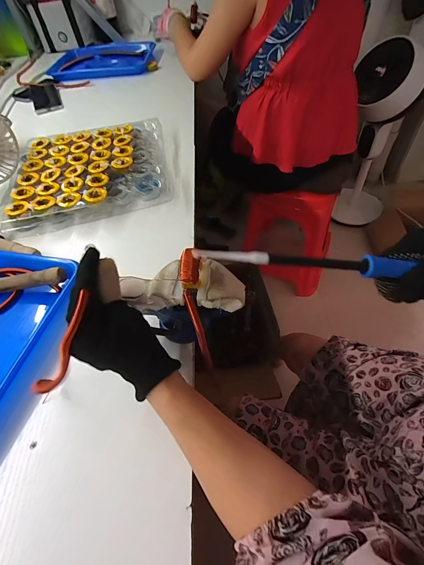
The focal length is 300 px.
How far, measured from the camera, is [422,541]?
0.30 metres

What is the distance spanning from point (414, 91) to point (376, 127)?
155 mm

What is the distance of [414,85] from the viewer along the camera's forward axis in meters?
1.13

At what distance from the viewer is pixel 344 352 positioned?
2.012ft

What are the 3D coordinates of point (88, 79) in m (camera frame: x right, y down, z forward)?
(-0.381, -0.622, 0.924)

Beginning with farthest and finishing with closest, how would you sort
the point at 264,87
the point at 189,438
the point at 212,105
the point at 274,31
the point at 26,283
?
the point at 212,105 > the point at 264,87 > the point at 274,31 > the point at 26,283 > the point at 189,438

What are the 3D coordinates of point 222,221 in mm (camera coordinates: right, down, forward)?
(56, -321, 1574)

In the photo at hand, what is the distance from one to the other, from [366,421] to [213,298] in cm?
40.9

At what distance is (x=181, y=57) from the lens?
2.751 feet

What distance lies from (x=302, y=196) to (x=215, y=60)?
18.23 inches

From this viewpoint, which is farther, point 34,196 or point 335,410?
point 335,410

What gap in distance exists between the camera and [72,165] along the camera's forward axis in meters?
0.57

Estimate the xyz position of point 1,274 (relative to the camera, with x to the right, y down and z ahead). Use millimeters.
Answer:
(-319, -12, 448)

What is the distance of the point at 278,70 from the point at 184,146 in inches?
13.52

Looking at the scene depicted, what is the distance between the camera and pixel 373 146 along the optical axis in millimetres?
1338

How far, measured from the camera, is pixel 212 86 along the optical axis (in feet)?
4.01

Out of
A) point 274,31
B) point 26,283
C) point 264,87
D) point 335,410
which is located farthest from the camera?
point 264,87

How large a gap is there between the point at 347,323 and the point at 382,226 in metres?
0.55

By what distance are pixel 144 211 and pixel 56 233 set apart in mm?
160

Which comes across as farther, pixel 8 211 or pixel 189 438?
pixel 8 211

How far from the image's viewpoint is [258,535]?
221 millimetres

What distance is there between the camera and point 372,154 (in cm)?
135.7

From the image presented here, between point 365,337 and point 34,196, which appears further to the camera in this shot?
point 365,337
